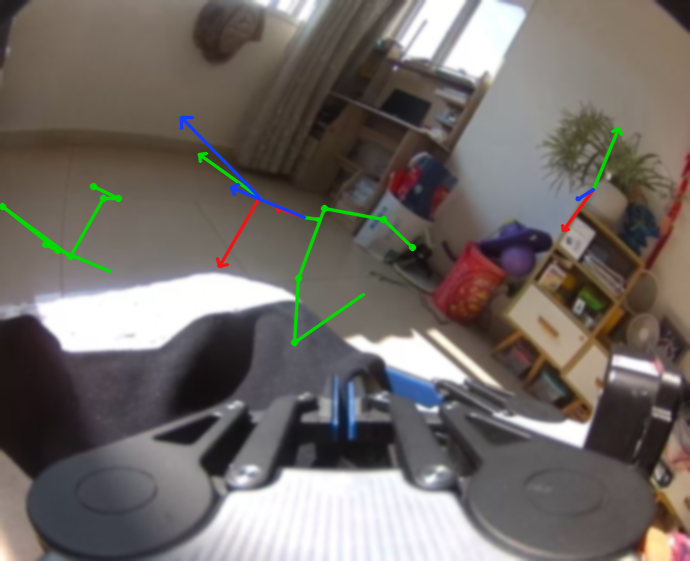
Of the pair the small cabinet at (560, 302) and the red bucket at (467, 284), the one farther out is the red bucket.
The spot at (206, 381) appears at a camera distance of 0.17 metres.
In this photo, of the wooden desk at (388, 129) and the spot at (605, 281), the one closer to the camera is the spot at (605, 281).
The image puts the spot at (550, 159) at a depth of 1.14 metres.
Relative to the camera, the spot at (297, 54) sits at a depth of 1.48 metres.
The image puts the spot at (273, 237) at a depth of 1.35 metres.
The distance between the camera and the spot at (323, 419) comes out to 0.10 metres.
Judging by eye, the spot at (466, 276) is 1.44 metres from the camera.
